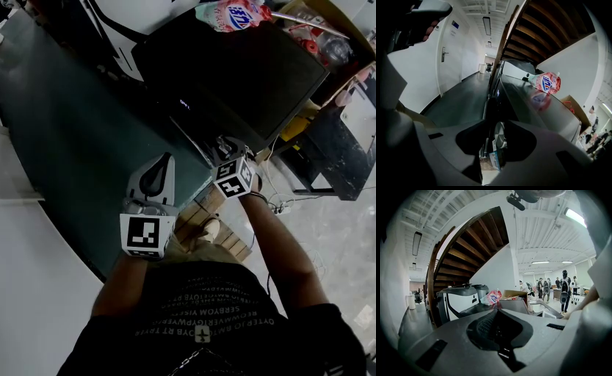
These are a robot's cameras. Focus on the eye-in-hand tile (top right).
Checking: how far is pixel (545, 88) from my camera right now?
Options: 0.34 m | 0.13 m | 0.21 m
0.34 m
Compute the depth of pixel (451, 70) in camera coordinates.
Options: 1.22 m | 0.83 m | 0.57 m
1.22 m
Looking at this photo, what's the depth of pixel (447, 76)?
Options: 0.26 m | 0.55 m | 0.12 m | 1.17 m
1.17 m
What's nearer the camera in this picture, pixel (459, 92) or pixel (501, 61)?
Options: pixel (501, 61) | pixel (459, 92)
pixel (501, 61)
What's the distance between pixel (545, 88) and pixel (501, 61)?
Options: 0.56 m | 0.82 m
0.82 m
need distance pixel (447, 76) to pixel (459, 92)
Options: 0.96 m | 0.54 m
0.54 m
